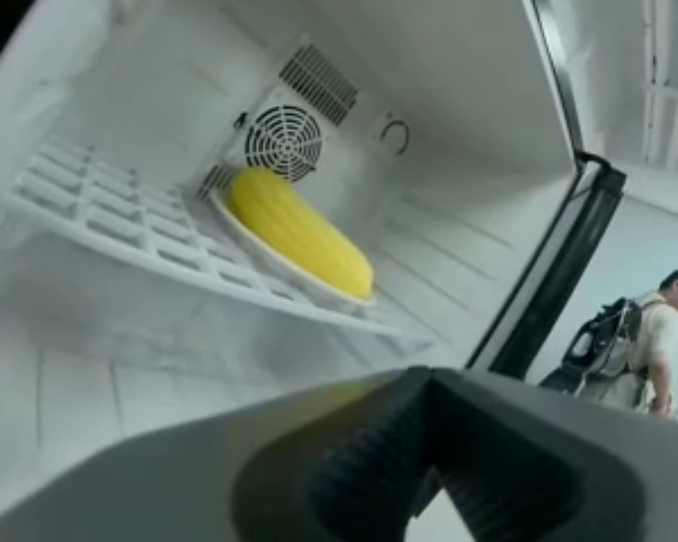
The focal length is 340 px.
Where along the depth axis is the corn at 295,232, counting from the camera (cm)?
25.6 centimetres
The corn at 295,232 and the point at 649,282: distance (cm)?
298.3 centimetres
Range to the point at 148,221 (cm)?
18.8 centimetres
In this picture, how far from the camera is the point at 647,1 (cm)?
89.4 centimetres
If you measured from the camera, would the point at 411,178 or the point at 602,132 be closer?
the point at 411,178
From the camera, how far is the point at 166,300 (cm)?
35.0 centimetres
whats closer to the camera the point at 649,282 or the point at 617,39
the point at 617,39
